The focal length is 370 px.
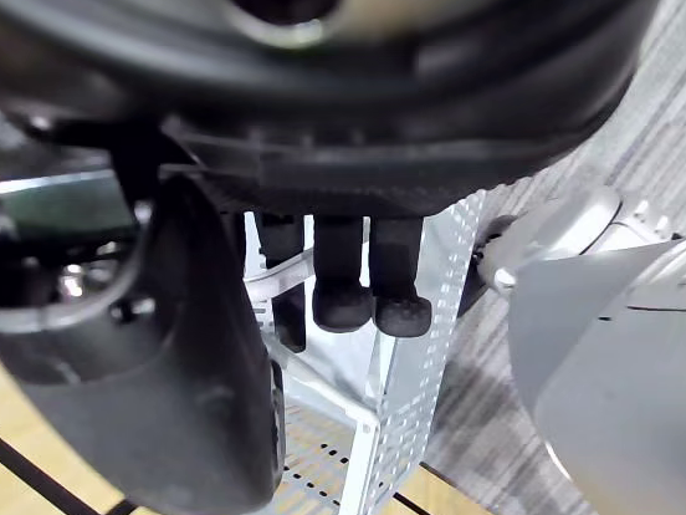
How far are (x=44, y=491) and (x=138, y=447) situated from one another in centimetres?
35.8

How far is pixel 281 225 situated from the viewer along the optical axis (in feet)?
0.42

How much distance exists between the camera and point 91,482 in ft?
1.10

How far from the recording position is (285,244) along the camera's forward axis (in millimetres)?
135

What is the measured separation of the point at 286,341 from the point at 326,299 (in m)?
0.03

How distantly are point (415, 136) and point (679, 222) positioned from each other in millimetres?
746

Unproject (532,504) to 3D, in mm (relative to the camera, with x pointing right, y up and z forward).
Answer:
(358, -467, 689)

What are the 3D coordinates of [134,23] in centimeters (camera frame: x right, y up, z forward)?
(-2.3, 2.6, 4.3)

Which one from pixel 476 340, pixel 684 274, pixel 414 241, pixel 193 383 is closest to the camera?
pixel 193 383

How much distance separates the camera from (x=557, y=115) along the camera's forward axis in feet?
0.19

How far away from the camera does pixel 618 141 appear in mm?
599

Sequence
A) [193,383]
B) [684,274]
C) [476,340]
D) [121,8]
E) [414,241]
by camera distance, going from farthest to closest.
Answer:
1. [476,340]
2. [684,274]
3. [414,241]
4. [193,383]
5. [121,8]

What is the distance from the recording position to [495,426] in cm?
69.1

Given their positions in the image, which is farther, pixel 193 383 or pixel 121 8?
pixel 193 383

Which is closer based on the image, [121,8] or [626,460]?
[121,8]

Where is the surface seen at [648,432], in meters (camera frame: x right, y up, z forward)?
(0.115, -0.066, 0.138)

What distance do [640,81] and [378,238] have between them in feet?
2.25

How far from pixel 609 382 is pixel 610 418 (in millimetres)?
18

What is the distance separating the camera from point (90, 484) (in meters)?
0.33

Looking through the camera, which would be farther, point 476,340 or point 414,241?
point 476,340

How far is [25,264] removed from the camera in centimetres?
5.8

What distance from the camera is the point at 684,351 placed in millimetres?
147

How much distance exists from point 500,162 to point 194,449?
7.9cm
